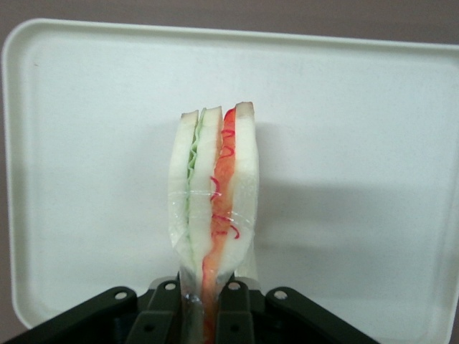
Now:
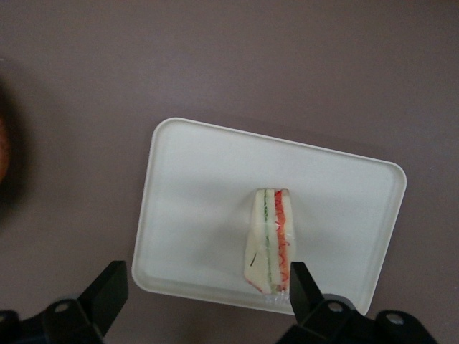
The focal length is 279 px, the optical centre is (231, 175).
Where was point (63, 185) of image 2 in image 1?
out of view
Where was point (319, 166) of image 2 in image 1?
[318, 78]
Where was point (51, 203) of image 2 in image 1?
out of view
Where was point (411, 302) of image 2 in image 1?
out of view
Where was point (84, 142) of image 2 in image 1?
out of view
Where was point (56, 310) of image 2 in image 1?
on the gripper
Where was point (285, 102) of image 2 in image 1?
out of view
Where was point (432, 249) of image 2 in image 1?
out of view
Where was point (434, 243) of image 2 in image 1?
out of view
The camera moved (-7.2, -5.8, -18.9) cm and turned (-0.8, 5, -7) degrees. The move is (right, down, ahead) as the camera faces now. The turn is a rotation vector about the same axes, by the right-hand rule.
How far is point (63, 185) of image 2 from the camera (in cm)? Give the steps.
In image 1: out of view, so can't triangulate
Estimated depth ≈ 40.2 cm
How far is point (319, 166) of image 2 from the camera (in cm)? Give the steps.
In image 1: (318, 78)
Lens distortion: small
Without the rotation = (318, 78) rotated by (0.8, -5, 7) degrees = (303, 86)
Parallax in y = 86 − 166 = -80 px
Pixels from centre = 86 − 175 = -89 px
Depth = (focal length × move down − pixels from centre × move ahead) ÷ parallax = (279 × (-5.8) − (-89) × (-18.9)) ÷ (-80) = (-1618.2 − 1682.1) ÷ (-80) = -3300.3 ÷ (-80) = 41.3 cm
